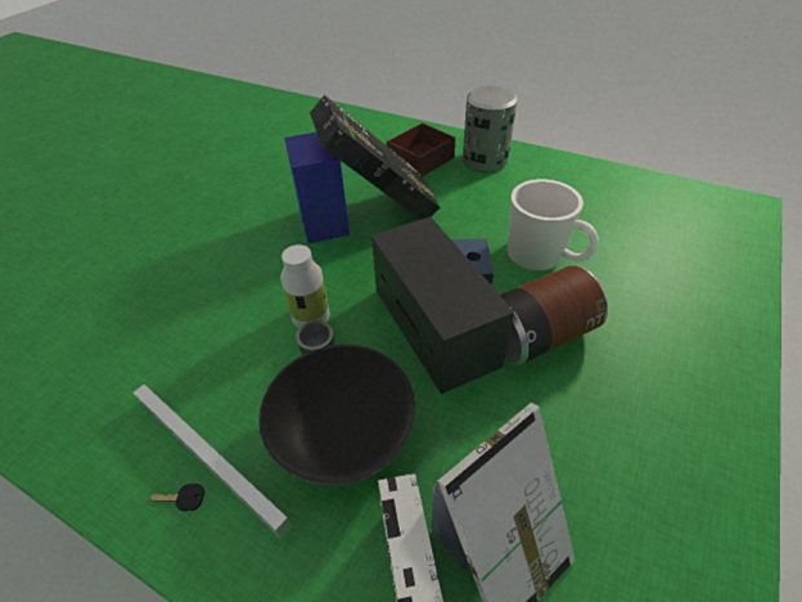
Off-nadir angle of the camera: 43°
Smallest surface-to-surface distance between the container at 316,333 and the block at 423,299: 3 inches
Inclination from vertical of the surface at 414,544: 90°
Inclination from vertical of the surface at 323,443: 89°
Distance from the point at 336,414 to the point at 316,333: 4 inches
